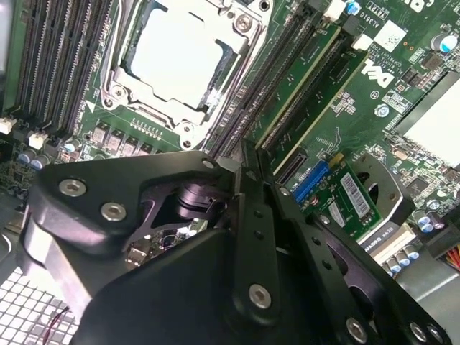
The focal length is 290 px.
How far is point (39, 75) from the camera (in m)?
0.172
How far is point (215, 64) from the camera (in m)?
0.159
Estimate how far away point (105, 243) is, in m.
0.067
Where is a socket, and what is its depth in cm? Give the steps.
Location: (176, 60)
Edge pixels: (118, 41), (242, 82)
Size in pixels = sqrt((242 - 118)**2 + (82 - 41)**2) = 131 px
True size ~ 7.3 cm
Distance = focal length * true size / size in pixels = 290 * 7.3 / 131 = 16.2 cm
